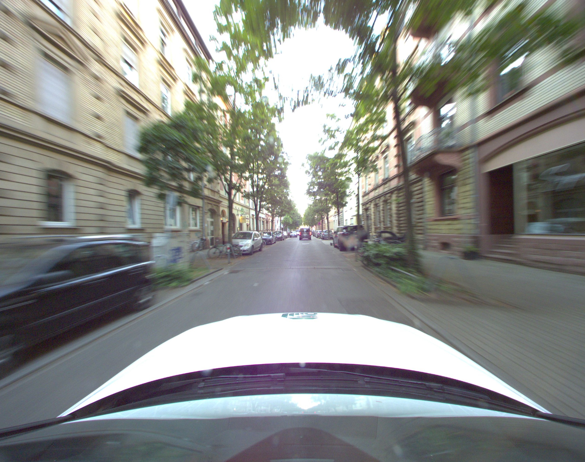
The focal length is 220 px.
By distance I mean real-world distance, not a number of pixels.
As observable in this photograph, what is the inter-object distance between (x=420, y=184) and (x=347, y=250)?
6.11m

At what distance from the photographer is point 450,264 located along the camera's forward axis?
7.91 meters

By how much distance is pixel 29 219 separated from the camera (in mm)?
6392

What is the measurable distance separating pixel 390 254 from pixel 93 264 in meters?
7.29

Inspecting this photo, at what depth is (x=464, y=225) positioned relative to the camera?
9139mm

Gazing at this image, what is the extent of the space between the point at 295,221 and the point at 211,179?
54.9 metres

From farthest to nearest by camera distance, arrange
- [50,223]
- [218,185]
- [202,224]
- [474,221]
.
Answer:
[218,185]
[202,224]
[474,221]
[50,223]

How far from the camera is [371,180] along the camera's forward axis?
21580mm

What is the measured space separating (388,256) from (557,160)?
8.58 meters

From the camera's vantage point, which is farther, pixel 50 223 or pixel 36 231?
pixel 50 223

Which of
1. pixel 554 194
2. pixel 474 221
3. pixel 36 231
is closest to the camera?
pixel 36 231

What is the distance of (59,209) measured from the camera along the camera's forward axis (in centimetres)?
868

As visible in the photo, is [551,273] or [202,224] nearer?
[551,273]

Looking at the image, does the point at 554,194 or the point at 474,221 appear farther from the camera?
the point at 554,194

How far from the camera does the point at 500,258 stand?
7.63 meters

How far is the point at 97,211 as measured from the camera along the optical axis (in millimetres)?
8529

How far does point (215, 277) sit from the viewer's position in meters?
7.93

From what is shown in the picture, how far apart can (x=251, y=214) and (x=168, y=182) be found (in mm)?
26629

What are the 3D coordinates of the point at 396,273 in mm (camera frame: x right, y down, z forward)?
(2915, 1247, 6362)

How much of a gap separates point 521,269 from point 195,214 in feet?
60.2

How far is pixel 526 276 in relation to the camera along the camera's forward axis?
5731mm

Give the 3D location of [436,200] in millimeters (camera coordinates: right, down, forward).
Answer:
(7135, -1478, 11188)

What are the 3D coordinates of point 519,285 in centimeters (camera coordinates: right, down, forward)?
(510, 126, 502)
